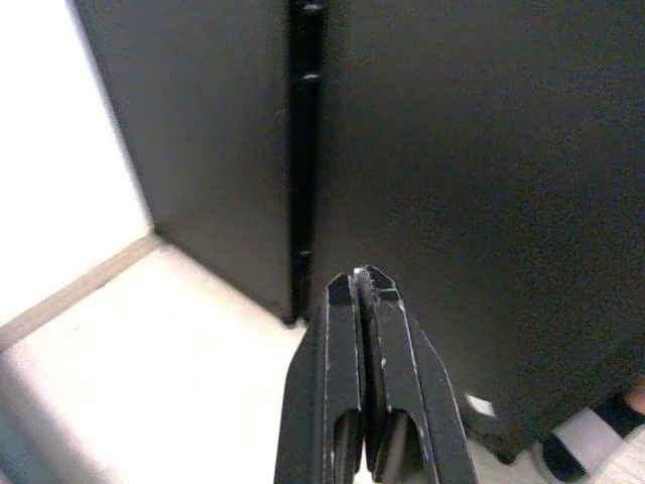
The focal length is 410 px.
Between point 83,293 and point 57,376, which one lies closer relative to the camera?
point 57,376

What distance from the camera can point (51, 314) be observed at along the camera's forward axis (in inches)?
37.97

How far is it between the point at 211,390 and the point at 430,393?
35.15 inches

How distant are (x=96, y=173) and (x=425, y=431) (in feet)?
3.29

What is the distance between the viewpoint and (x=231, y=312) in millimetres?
1008

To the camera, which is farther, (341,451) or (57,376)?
(57,376)

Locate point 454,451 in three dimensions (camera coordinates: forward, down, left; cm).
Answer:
(6.3, 3.1, -1.9)

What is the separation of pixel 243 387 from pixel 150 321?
11.31 inches

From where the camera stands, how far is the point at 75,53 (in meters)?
0.76

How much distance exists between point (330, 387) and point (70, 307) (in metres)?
1.12

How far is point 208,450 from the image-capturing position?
796mm

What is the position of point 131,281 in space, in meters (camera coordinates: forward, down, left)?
(1.047, 0.095, 0.505)

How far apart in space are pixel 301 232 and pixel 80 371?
595 millimetres

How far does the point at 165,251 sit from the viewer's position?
1.12 metres

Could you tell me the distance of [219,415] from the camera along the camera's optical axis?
838 millimetres

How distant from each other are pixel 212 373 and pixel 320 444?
2.980ft

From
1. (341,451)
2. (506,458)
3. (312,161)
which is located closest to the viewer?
(341,451)

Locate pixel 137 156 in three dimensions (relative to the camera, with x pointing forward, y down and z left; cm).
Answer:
(86.5, -18.4, 40.5)

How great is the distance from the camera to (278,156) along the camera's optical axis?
579mm

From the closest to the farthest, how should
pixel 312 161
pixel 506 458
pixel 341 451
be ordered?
1. pixel 341 451
2. pixel 312 161
3. pixel 506 458

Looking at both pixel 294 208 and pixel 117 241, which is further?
pixel 117 241

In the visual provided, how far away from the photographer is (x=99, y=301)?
1.00 metres

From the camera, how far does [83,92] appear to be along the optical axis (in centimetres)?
79.8
